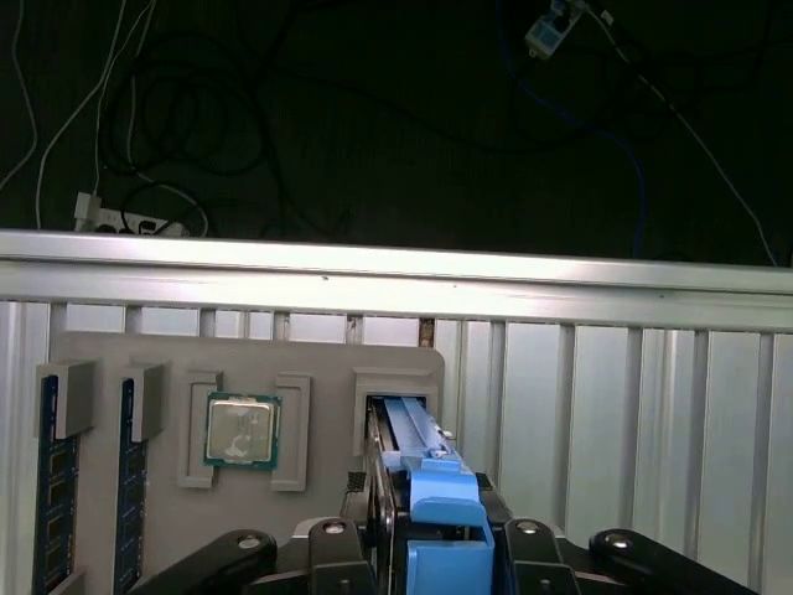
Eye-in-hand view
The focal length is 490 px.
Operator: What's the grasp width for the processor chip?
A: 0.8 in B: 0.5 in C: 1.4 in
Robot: C
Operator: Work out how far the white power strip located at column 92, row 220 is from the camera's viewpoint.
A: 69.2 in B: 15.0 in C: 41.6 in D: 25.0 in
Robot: C
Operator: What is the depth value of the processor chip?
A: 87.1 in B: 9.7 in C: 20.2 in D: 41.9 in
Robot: B
